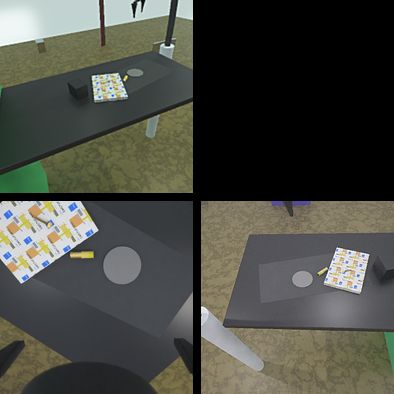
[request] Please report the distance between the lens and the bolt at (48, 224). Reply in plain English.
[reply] 36.3 cm from the camera.
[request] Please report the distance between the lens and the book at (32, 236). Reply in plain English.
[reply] 38.5 cm from the camera.
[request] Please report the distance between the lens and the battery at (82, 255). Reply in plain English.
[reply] 38.8 cm from the camera.
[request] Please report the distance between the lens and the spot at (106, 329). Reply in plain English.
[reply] 46.4 cm from the camera.
